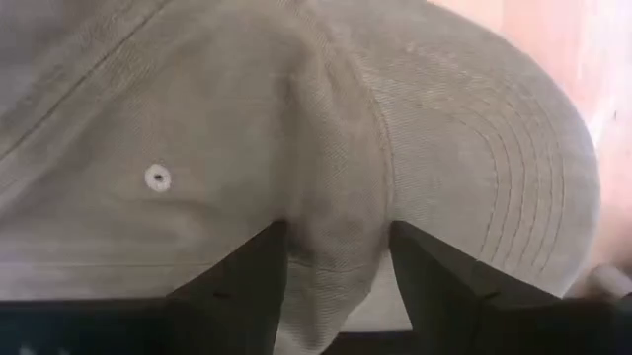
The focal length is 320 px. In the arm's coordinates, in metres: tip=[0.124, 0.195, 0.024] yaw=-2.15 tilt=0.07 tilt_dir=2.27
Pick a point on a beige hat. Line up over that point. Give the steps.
Beige hat: at (295, 148)
Where the gripper would land: (346, 230)
Error right in the picture: about -0.018 m
Error up in the picture: about 0.027 m
Picture right, in the arm's axes = (cos(yaw), sin(yaw)) = (cos(-2.15), sin(-2.15)) = (-0.547, -0.837)
Picture up, in the arm's axes = (-sin(yaw), cos(yaw)) = (0.837, -0.547)
Move = error right * picture right + error up * picture up = -0.018 * (-0.547, -0.837) + 0.027 * (0.837, -0.547) = (0.032, 0.000) m
New position = tip + move = (0.124, 0.195) + (0.032, 0.000) = (0.156, 0.195) m
Length of the move = sqrt(0.032^2 + 0.000^2) = 0.032 m
Lined up already (within 0.02 m)? 0.032 >= 0.02, so no
